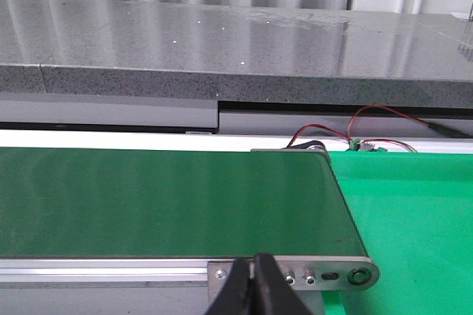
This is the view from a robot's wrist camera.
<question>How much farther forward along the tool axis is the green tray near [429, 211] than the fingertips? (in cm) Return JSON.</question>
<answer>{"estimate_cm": 28.8}</answer>
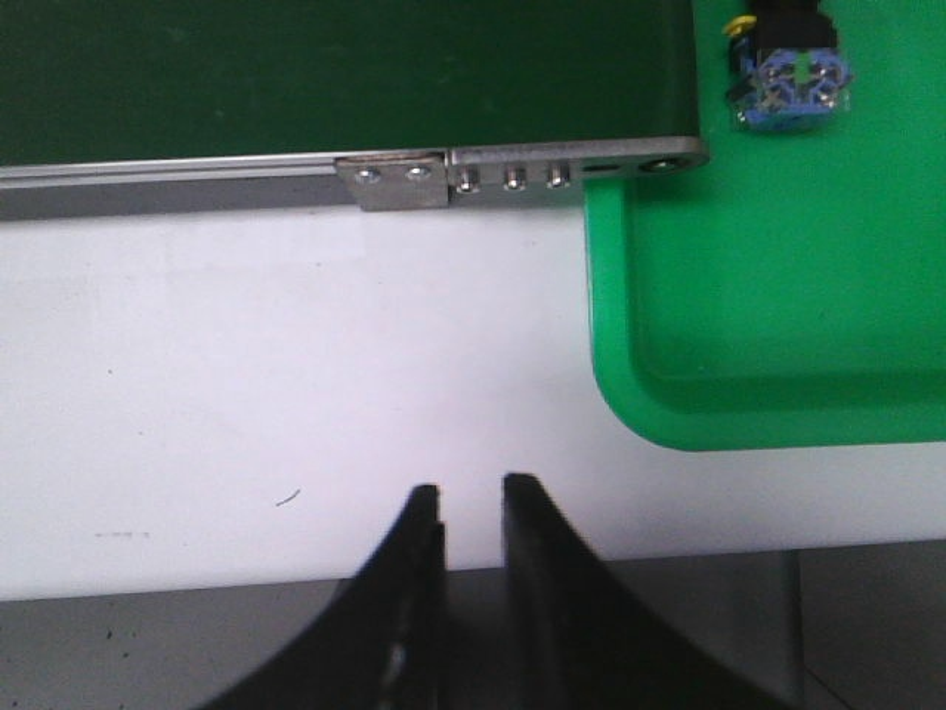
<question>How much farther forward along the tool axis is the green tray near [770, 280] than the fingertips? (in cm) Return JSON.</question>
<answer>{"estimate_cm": 17.9}</answer>
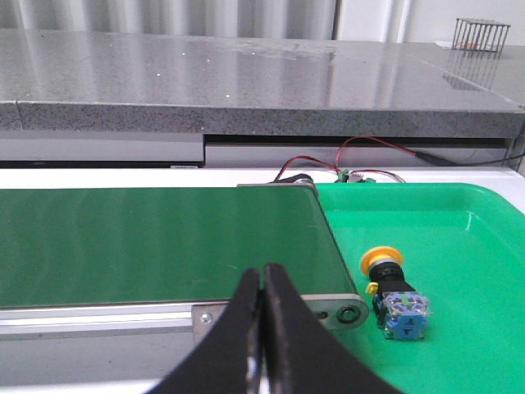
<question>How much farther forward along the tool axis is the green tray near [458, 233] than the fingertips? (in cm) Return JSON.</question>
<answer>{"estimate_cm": 30.9}</answer>
